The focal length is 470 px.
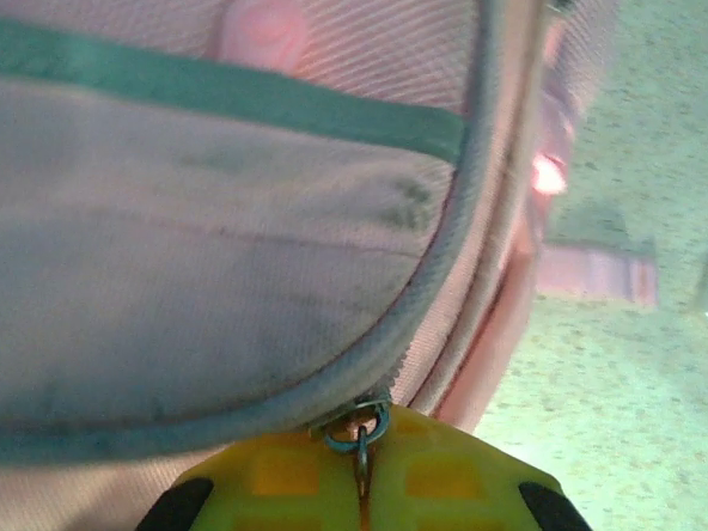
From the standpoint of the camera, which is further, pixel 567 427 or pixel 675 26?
pixel 675 26

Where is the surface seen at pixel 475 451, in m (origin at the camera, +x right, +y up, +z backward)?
(0.019, -0.028, -0.071)

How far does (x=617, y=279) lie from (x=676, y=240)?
0.171ft

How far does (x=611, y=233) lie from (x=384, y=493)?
0.259 meters

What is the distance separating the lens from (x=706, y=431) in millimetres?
268

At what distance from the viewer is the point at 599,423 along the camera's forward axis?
0.252m

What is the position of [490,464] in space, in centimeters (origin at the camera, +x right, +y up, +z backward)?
(2.0, -2.9, -6.7)

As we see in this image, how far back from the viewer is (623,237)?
271 millimetres

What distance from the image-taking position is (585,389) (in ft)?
0.829

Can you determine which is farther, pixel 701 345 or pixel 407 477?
pixel 701 345

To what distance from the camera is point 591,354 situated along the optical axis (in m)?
0.256

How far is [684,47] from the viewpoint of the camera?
302 mm

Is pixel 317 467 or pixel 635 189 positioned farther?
pixel 635 189

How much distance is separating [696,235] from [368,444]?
0.993 ft

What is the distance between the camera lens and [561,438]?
0.246 m

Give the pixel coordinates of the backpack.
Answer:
(214, 250)

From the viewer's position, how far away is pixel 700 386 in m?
0.272

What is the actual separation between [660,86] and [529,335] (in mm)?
190
